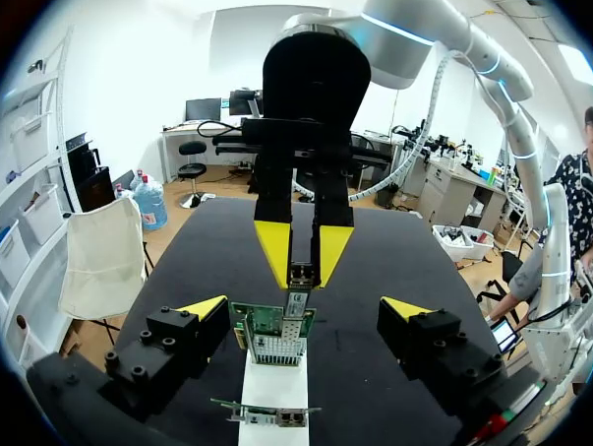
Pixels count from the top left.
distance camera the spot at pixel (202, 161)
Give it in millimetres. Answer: 2907
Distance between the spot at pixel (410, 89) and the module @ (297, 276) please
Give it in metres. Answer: 3.191
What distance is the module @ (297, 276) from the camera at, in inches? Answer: 5.4
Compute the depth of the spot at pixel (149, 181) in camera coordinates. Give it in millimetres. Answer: 1500
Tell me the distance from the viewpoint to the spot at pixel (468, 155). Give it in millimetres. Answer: 1954
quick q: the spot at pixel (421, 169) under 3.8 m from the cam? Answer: yep
